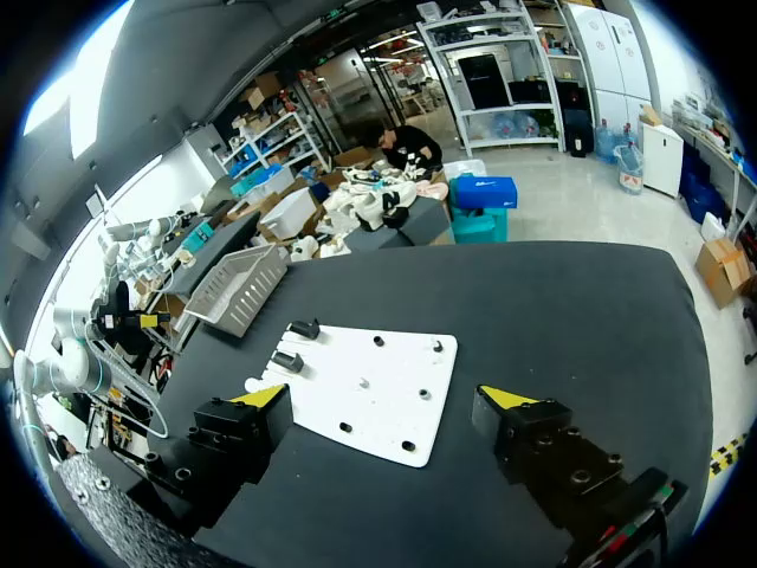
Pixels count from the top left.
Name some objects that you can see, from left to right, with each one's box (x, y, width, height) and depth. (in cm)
gray plastic basket: [185, 245, 101, 92], 67.1 cm
white plastic board: [245, 325, 213, 142], 28.0 cm
white plastic bin: [260, 188, 56, 52], 168.5 cm
cardboard box: [335, 146, 38, 23], 256.2 cm
white plastic bin: [444, 160, 43, 21], 139.3 cm

